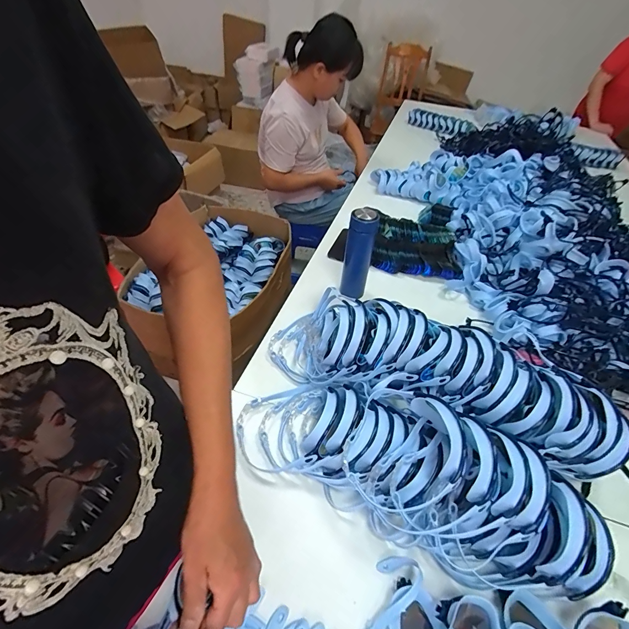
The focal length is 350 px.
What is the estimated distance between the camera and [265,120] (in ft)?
4.60

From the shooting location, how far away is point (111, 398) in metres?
0.26

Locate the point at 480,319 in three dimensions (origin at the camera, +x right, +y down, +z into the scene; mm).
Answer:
(416, 13, 876)

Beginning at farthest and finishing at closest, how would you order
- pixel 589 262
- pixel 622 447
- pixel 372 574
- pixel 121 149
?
pixel 589 262, pixel 622 447, pixel 372 574, pixel 121 149

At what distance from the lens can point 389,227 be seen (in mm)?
1138

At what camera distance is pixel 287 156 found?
1443 millimetres

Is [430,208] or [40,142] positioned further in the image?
[430,208]

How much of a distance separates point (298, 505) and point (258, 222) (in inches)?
37.26

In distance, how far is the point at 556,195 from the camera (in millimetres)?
1072

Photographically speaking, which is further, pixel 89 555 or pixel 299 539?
pixel 299 539

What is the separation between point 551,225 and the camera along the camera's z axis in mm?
943

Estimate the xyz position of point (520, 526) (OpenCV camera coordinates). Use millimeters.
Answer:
(280, 288, 477)

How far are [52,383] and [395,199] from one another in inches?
53.01

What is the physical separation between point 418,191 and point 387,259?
497 mm

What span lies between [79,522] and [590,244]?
1176 millimetres

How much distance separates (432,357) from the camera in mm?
644

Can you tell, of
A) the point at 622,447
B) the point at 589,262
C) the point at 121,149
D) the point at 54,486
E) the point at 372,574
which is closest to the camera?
the point at 54,486

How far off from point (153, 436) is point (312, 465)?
12.48 inches

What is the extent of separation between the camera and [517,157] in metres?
1.27

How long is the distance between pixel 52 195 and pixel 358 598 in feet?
1.90

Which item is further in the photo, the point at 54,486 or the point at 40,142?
the point at 54,486

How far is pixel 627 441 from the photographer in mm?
560

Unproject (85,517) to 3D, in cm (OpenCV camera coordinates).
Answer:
(-16.8, 14.9, 25.6)
